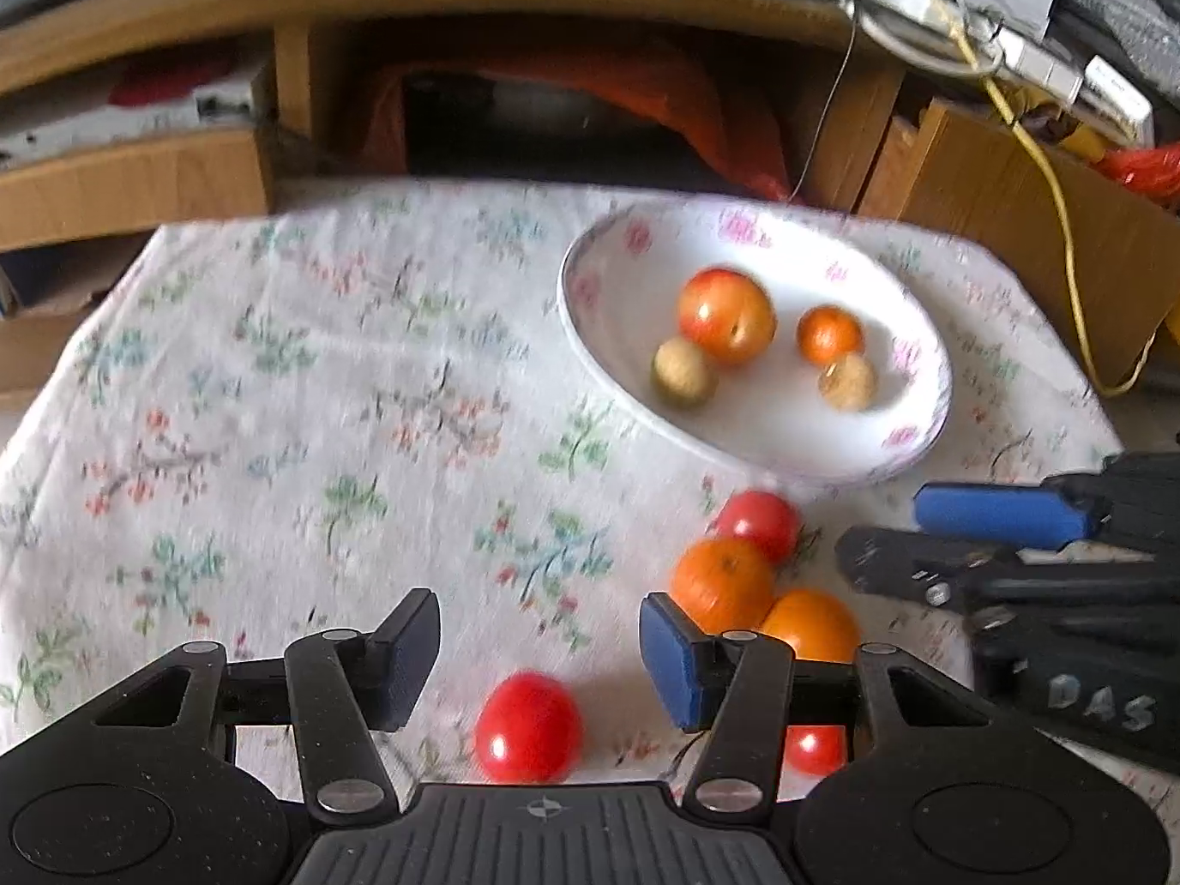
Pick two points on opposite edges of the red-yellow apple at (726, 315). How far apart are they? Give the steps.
Physical size ≈ 4.4 cm
Opposite edges: (687, 281), (765, 349)
Size in pixels = √((765 - 687)² + (349 - 281)²) = 103 px
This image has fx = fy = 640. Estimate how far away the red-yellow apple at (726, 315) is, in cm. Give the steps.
Depth = focal length × physical size / size in pixels = 640 × 4.4 / 103 = 27.3 cm
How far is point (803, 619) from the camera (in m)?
0.185
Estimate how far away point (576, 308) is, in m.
0.259
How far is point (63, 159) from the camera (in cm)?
28.2
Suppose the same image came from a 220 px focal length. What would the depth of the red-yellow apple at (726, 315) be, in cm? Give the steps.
Depth = focal length × physical size / size in pixels = 220 × 4.4 / 103 = 9.4 cm
